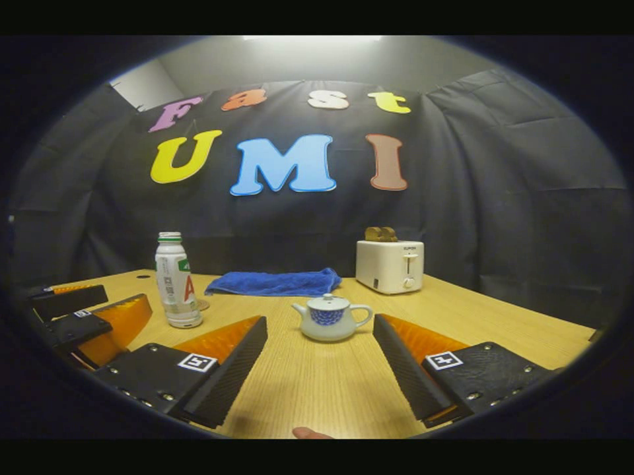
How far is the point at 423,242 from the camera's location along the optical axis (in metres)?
0.74

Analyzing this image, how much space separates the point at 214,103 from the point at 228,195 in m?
0.58

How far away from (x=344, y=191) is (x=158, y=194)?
0.71 m

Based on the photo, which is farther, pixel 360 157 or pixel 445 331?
pixel 360 157

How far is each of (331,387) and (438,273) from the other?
697mm

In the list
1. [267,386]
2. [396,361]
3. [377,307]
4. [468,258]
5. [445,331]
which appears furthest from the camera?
[468,258]

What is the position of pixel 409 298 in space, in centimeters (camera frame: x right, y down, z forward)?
(21.6, 15.3, 45.2)

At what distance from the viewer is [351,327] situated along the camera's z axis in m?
0.28

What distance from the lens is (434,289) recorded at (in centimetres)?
50.9

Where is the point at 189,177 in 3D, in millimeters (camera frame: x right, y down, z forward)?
(-462, -269, 681)

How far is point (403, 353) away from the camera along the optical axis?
8.7 centimetres

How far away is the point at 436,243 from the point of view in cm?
71.4

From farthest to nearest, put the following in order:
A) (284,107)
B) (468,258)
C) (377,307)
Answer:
(284,107) > (468,258) > (377,307)

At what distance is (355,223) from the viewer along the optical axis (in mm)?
711

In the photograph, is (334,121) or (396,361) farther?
(334,121)

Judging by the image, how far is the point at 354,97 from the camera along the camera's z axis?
2.357ft

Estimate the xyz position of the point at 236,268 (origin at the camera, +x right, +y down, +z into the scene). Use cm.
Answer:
(-27.7, 11.6, 70.9)

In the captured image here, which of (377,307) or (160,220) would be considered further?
(160,220)

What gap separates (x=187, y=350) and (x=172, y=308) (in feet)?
0.81

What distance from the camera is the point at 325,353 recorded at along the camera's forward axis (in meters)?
0.24

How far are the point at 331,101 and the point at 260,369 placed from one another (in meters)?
0.96

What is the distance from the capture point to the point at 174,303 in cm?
26.2

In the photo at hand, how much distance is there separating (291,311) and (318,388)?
0.791 ft
